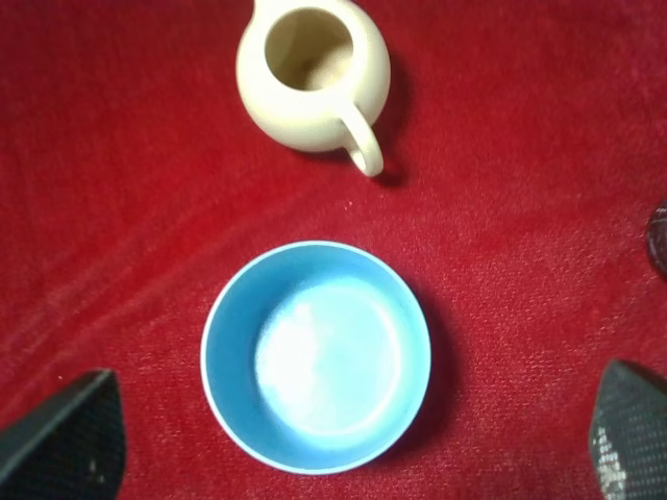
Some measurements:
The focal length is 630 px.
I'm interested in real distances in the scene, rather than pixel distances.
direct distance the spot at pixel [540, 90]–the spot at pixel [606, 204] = 8cm
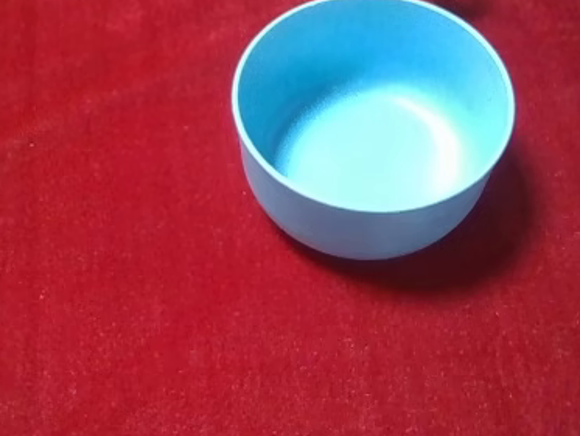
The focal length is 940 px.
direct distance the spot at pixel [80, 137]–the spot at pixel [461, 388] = 21cm
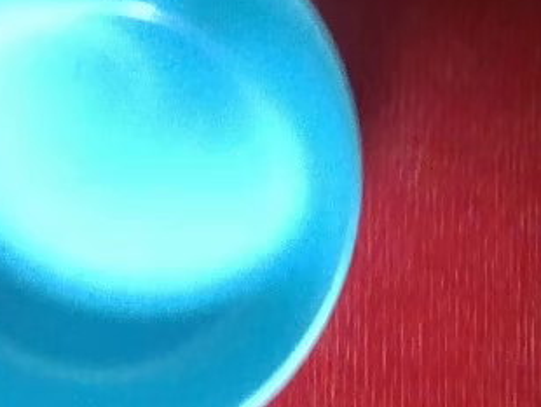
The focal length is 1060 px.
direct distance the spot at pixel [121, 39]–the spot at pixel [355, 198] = 8cm
